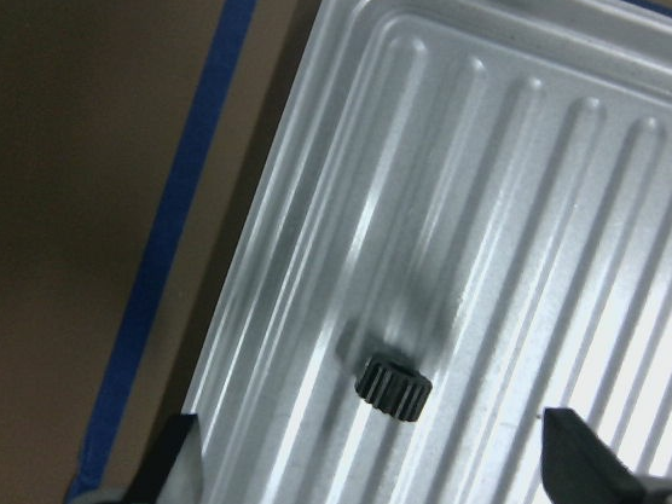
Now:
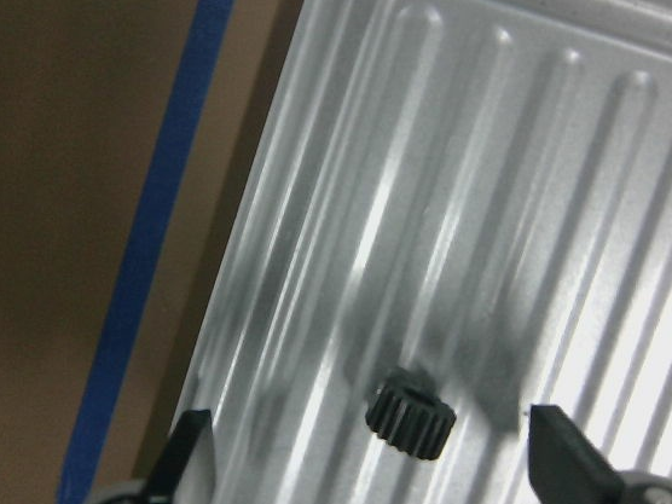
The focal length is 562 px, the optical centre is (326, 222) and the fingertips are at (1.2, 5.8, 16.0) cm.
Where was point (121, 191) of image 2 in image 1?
[145, 189]
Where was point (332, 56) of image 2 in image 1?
[333, 77]
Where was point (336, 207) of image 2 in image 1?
[333, 207]
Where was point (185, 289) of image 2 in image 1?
[200, 276]
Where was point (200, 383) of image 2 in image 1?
[212, 358]
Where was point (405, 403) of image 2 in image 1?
[389, 373]
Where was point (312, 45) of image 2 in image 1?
[316, 68]
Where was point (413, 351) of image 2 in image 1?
[397, 331]
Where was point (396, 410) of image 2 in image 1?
[381, 379]
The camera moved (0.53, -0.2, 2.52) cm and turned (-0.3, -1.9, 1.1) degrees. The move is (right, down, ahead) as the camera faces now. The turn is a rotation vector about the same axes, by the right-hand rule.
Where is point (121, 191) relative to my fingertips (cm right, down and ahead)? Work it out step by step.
In image 1: (145, 189)
Lens distortion: small
Corrected for the turn = (145, 189) rotated by (0.3, 1.9, -1.1) degrees = (165, 190)
Parallax in x = 165 - 121 = 44 px
Pixels from centre = 165 - 326 = -161 px
Depth = (focal length × move right - pixels from centre × move ahead) / parallax = (562 × 0.53 - (-161) × 2.52) / 44 = (297.86 - (-405.72)) / 44 = 703.58 / 44 = 16.0 cm
Right of the camera = (x - centre x) × depth / focal length = (121 - 326) × 16.0 / 562 = -5.8 cm
Down from the camera = (y - centre y) × depth / focal length = (191 - 222) × 16.0 / 562 = -0.9 cm
From the fingertips = (right, down, depth) - fingertips = (-5.8, -0.9, 16.0) - (1.2, 5.8, 16.0) = (-7.0, -6.7, 0.0) cm
If I closed now, would that point be between the fingertips? no
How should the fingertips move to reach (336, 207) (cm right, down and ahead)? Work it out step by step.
In image 1: (333, 207)
Lens distortion: small
Corrected for the turn = (333, 207) rotated by (0.3, 1.9, -1.1) degrees = (351, 204)
Parallax in x = 351 - 336 = 15 px
Pixels from centre = 351 - 326 = 25 px
Depth = (focal length × move right - pixels from centre × move ahead) / parallax = (562 × 0.53 - 25 × 2.52) / 15 = (297.86 - 63) / 15 = 234.86 / 15 = 15.7 cm
Right of the camera = (x - centre x) × depth / focal length = (336 - 326) × 15.7 / 562 = 0.3 cm
Down from the camera = (y - centre y) × depth / focal length = (207 - 222) × 15.7 / 562 = -0.4 cm
From the fingertips = (right, down, depth) - fingertips = (0.3, -0.4, 15.7) - (1.2, 5.8, 16.0) = (-0.9, -6.2, -0.3) cm
If I closed now, would that point be between the fingertips? no
